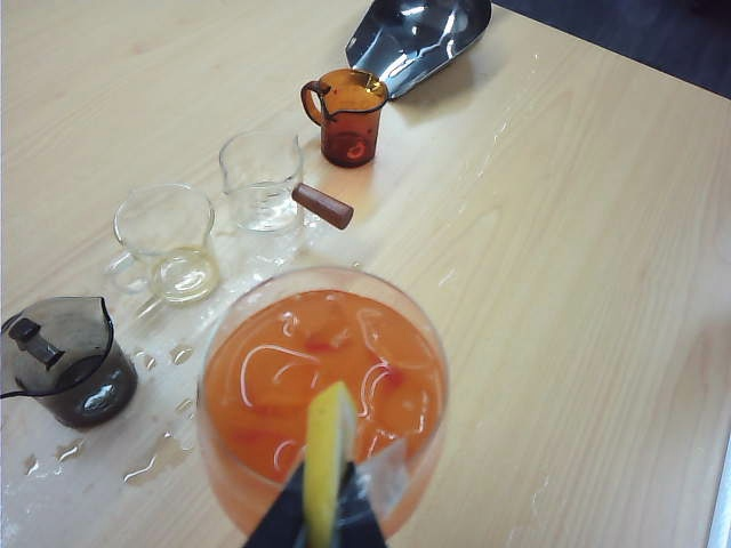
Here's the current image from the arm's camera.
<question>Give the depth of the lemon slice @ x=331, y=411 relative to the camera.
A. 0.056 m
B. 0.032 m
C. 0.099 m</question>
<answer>C</answer>
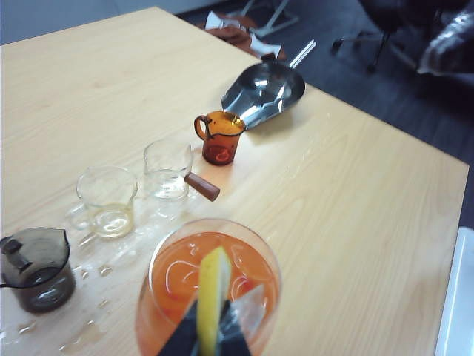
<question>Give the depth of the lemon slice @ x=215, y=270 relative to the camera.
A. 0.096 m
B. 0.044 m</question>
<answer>A</answer>
